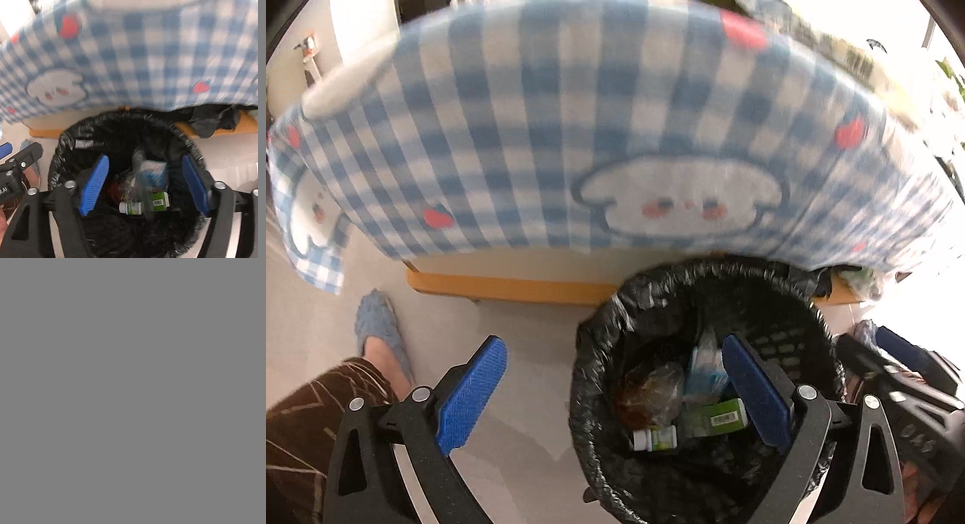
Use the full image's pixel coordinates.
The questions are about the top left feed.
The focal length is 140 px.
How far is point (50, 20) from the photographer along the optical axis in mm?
82

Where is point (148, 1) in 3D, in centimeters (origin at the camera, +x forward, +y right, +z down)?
(6.8, 1.0, -9.0)

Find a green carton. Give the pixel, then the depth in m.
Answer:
(160, 201), 0.284 m

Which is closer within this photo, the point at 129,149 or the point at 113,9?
the point at 113,9

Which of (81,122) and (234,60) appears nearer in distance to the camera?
(234,60)

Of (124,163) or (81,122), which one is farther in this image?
(124,163)

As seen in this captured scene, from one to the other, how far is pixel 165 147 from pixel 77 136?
0.569 ft

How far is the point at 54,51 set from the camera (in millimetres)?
114

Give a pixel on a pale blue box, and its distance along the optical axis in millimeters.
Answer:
[155, 171], 320 millimeters

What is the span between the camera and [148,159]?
35.1cm

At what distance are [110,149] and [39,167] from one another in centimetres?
47.4

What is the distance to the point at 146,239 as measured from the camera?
210 mm

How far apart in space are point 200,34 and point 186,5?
2.9 cm

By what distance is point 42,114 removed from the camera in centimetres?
24.5

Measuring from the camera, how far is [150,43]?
10.2 cm

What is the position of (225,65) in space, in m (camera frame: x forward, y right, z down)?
(0.107, 0.098, -0.066)

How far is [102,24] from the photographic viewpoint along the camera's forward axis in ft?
0.29

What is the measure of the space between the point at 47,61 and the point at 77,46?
45 mm

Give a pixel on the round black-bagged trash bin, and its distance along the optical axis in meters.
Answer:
(75, 147), 0.259 meters

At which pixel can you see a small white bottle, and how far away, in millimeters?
(131, 207), 369 millimeters

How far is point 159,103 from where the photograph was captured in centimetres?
18.1
